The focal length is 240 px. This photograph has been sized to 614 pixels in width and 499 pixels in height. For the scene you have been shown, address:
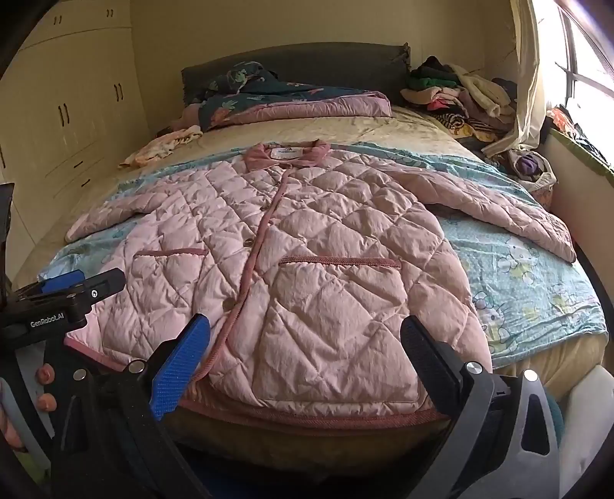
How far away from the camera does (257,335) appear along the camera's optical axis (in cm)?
21.0

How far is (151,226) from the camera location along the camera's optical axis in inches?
14.42

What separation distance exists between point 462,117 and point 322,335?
1.817 metres

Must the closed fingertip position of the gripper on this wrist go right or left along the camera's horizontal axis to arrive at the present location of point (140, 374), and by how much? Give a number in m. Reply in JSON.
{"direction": "left", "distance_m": 0.059}

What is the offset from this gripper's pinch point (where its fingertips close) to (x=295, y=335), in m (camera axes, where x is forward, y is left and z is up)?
(0.070, 0.010, -0.038)

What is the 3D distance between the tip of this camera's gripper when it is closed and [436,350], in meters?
0.073

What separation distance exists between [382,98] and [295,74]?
0.904 m

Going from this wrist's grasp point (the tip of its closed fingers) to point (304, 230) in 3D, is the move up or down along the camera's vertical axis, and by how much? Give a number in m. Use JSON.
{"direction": "up", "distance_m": 0.065}

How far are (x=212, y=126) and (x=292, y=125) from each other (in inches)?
23.33

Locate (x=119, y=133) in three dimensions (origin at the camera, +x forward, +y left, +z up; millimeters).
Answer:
(1694, 2008, 1281)

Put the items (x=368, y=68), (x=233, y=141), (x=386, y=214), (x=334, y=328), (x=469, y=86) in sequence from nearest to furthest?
(x=334, y=328) < (x=386, y=214) < (x=233, y=141) < (x=469, y=86) < (x=368, y=68)

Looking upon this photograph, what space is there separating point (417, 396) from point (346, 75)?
217.3 centimetres

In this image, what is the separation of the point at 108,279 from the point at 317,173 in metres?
0.442

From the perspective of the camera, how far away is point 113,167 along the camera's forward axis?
5.667ft

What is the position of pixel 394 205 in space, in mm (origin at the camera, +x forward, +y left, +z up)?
(337, -136, 70)

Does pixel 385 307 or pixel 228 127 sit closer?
pixel 385 307

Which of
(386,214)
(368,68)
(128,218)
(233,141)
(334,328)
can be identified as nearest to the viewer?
(334,328)

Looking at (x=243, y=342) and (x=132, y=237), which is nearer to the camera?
(x=243, y=342)

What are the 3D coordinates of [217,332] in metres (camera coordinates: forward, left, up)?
(0.212, 0.087, -0.080)

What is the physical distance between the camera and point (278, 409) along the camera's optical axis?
6.52 inches

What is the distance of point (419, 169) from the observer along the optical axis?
450 mm

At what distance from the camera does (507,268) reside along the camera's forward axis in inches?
10.20

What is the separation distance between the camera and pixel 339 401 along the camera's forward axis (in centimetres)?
16.2

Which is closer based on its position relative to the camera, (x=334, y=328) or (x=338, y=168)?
(x=334, y=328)

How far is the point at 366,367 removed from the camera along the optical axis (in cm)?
17.2

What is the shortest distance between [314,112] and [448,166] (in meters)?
0.933

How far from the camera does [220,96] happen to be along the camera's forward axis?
130.0cm
